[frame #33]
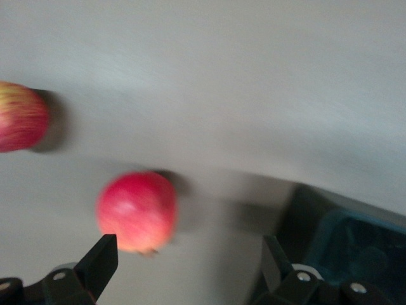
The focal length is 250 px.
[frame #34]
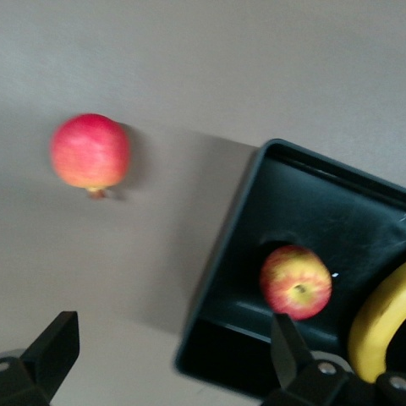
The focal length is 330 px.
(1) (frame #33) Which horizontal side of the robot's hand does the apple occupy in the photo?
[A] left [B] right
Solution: [A]
